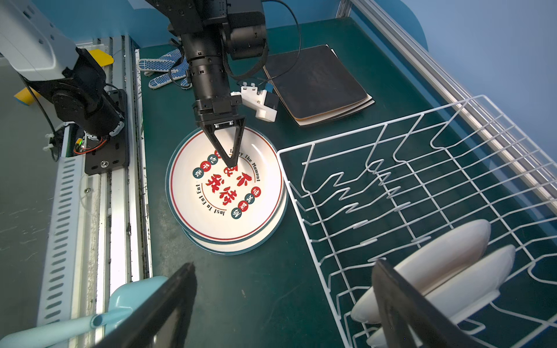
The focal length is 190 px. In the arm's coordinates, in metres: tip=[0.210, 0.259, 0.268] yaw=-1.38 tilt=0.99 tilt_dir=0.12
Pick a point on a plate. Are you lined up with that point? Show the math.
Plate: at (453, 251)
Going straight down, the gripper lands at: (262, 276)
Error right in the image ~ 0.173 m
Error up in the image ~ 0.014 m
Image right, in the arm's axes = (cos(yaw), sin(yaw)) = (cos(-1.38), sin(-1.38)) = (0.190, -0.982)
Image up, in the arm's axes = (-sin(yaw), cos(yaw)) = (0.982, 0.190)
Move = error right * image right + error up * image up = 0.173 * (0.190, -0.982) + 0.014 * (0.982, 0.190) = (0.047, -0.167) m
Target = tip + move = (0.210, 0.259) + (0.047, -0.167) = (0.257, 0.092) m
Length of the move = sqrt(0.047**2 + (-0.167)**2) = 0.173 m
Lined up (within 0.02 m)? 0.173 >= 0.02, so no
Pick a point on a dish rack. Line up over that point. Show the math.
Dish rack: at (387, 183)
Going straight down, the gripper lands at: (262, 276)
Error right in the image ~ 0.251 m
Error up in the image ~ 0.153 m
Image right, in the arm's axes = (cos(yaw), sin(yaw)) = (cos(-1.38), sin(-1.38)) = (0.190, -0.982)
Image up, in the arm's axes = (-sin(yaw), cos(yaw)) = (0.982, 0.190)
Move = error right * image right + error up * image up = 0.251 * (0.190, -0.982) + 0.153 * (0.982, 0.190) = (0.198, -0.217) m
Target = tip + move = (0.210, 0.259) + (0.198, -0.217) = (0.408, 0.042) m
Length of the move = sqrt(0.198**2 + (-0.217)**2) = 0.294 m
Lined up before the move (within 0.02 m)? 0.294 >= 0.02, so no
